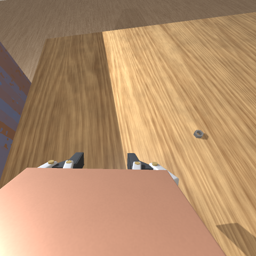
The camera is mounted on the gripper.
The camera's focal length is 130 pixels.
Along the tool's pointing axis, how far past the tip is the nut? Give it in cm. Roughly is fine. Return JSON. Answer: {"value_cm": 10}
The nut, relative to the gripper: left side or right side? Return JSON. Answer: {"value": "right"}
